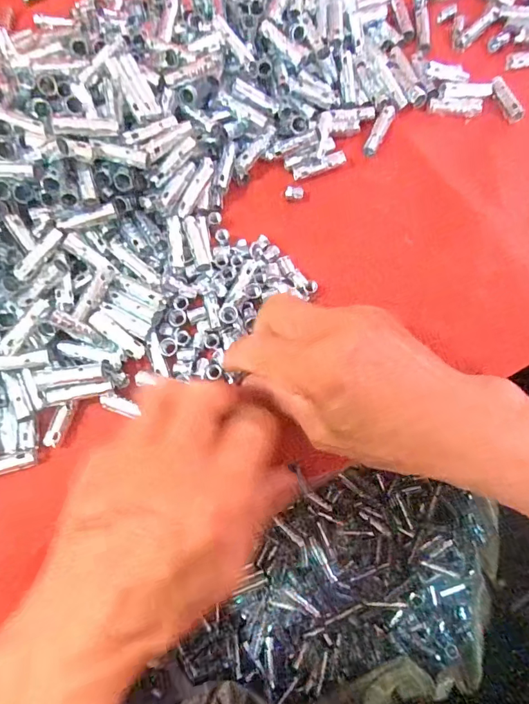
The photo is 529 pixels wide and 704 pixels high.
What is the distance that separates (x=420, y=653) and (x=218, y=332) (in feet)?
1.231

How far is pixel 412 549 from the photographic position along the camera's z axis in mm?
460

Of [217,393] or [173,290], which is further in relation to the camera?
[173,290]

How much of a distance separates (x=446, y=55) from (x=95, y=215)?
0.305m

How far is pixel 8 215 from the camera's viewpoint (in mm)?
275

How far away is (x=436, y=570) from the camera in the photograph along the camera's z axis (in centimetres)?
46.0

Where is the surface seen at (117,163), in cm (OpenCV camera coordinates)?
(-9.5, -12.1, 28.6)

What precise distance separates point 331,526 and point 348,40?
1.431ft

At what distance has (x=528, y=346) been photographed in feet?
0.925

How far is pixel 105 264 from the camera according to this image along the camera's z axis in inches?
11.51

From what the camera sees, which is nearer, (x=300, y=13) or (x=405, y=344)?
(x=405, y=344)

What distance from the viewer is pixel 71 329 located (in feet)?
0.877

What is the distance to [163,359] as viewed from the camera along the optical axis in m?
0.287

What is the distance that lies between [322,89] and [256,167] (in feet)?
0.254

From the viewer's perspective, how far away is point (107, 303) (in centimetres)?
28.7

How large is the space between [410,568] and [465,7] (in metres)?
0.517

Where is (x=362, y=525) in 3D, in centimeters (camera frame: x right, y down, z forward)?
(10.4, 18.5, 46.5)

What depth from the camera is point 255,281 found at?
0.296 m

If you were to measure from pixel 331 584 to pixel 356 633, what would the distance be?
56 mm

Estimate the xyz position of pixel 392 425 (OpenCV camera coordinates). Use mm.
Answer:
(58, 34, 199)

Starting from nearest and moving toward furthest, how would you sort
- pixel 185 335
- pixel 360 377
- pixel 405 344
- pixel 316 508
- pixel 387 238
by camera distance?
pixel 360 377 < pixel 405 344 < pixel 185 335 < pixel 387 238 < pixel 316 508

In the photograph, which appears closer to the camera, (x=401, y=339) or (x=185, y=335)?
(x=401, y=339)

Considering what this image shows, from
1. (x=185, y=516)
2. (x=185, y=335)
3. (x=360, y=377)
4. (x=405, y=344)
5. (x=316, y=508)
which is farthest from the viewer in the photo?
(x=316, y=508)
